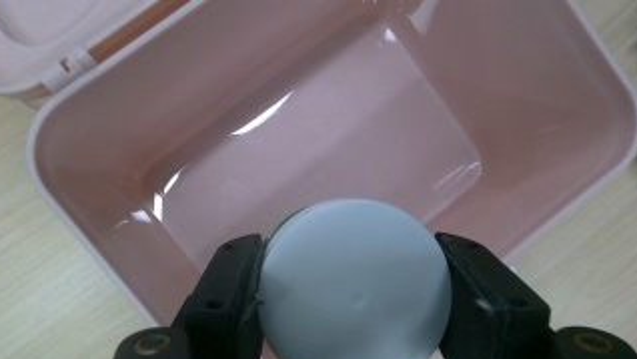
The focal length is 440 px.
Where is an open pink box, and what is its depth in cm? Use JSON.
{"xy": [87, 163], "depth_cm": 20.7}
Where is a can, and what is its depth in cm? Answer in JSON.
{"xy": [353, 295], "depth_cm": 8.5}
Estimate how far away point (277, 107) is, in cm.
29.1
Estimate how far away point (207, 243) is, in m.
0.289
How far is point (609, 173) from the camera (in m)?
0.185
